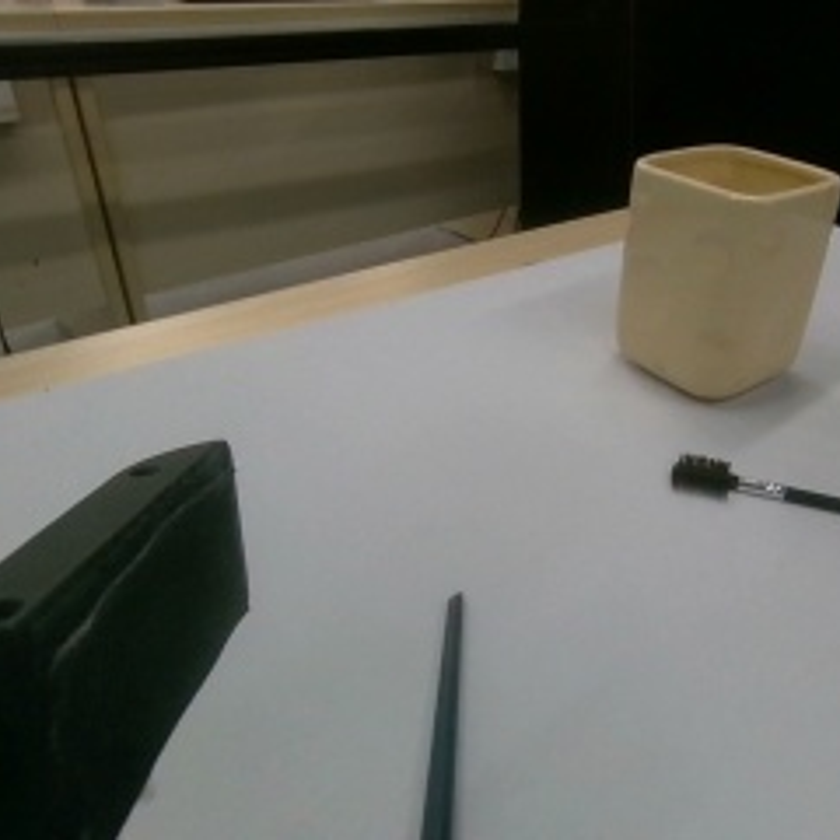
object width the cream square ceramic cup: 99 millimeters
